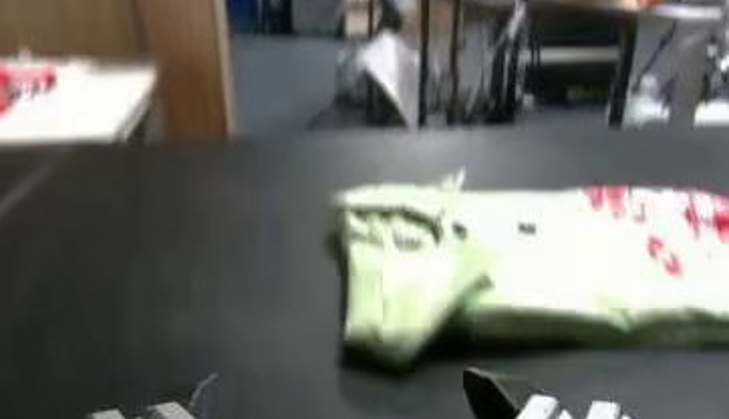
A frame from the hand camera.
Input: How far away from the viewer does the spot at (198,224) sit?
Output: Estimated at 543 millimeters.
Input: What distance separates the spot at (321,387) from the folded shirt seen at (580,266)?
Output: The distance is about 179 millimeters.
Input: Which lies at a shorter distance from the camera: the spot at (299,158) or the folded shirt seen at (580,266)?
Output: The folded shirt seen at (580,266) is closer.
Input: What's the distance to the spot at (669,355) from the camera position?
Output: Somewhere near 386 millimeters.
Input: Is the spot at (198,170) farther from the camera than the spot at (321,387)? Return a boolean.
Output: true
